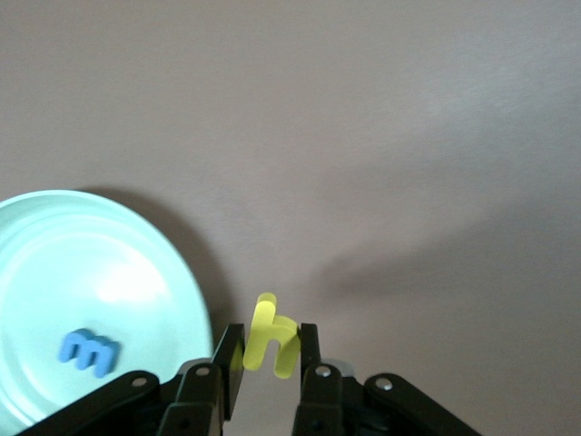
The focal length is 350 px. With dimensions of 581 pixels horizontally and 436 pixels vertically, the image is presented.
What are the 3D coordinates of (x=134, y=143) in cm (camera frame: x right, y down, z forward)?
(-10.9, -5.4, 24.1)

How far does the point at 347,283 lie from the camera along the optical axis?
231mm

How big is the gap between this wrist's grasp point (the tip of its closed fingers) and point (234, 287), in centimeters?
8.1

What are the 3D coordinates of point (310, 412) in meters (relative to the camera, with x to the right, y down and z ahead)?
(0.005, 0.050, 0.092)

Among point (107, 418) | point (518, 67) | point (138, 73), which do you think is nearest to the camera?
point (107, 418)

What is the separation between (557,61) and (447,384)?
0.700 ft

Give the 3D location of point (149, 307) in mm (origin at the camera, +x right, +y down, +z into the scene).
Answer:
(-98, 58, 239)

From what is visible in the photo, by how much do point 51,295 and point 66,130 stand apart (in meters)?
0.117

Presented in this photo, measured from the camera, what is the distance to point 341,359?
0.233 m

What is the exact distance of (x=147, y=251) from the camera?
231mm

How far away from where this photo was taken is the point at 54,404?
0.250 metres

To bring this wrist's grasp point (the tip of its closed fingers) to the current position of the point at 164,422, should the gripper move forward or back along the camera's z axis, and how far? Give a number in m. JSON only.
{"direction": "back", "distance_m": 0.075}

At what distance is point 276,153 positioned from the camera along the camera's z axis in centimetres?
23.2

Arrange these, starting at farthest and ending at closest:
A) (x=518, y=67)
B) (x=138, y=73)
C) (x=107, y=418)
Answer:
1. (x=138, y=73)
2. (x=518, y=67)
3. (x=107, y=418)

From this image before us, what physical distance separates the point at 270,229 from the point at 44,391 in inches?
7.94

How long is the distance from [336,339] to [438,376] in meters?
0.070

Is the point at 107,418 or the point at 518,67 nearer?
the point at 107,418

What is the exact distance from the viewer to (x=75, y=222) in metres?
0.238

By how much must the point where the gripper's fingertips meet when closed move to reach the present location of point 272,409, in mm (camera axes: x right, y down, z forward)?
(-4, 65, 74)

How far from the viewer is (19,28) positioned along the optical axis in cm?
24.7

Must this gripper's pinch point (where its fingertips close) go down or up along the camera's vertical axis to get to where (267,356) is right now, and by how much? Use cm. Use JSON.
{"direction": "down", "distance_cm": 2.9}

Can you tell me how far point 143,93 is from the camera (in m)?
0.240

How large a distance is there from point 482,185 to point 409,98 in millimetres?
72

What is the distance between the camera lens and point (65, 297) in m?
0.246

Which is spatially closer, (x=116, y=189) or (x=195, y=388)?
(x=195, y=388)

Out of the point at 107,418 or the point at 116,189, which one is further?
the point at 116,189

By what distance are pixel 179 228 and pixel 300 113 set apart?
11.2cm
